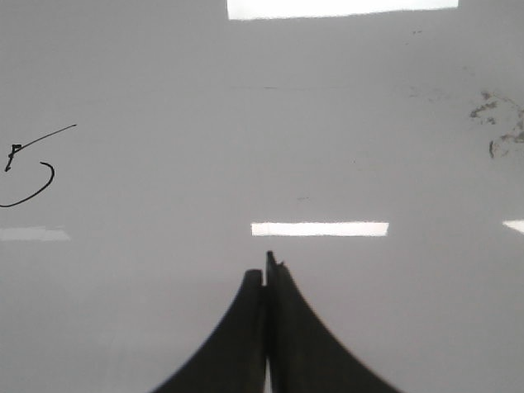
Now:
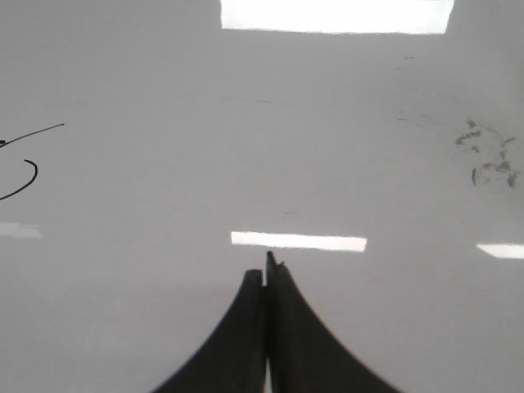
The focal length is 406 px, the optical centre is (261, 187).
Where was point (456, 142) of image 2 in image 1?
[471, 115]
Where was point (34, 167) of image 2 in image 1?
[50, 168]
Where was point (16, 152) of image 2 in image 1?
[33, 155]
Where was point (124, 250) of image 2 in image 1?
[143, 245]
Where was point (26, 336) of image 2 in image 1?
[53, 334]
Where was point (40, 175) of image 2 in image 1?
[56, 176]
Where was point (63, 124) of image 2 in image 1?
[75, 124]
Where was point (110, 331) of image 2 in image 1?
[134, 325]
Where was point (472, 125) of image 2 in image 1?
[487, 97]
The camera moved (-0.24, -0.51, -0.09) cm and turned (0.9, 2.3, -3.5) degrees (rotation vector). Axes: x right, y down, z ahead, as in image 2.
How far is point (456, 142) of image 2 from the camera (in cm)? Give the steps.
Match in image 1: (471, 115)
Lens distortion: small
With the camera's turn undone = (471, 115) rotated by (-0.9, -2.3, 3.5) degrees = (454, 135)
Parallax in y = 135 - 142 = -7 px, too small to triangulate
Depth by eye ≈ 34.9 cm
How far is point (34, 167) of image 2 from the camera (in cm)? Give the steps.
Match in image 1: (50, 168)
Lens distortion: small
With the camera's turn undone = (50, 168) rotated by (-0.9, -2.3, 3.5) degrees = (30, 160)
Parallax in y = 160 - 167 = -7 px, too small to triangulate
Depth by eye ≈ 34.6 cm
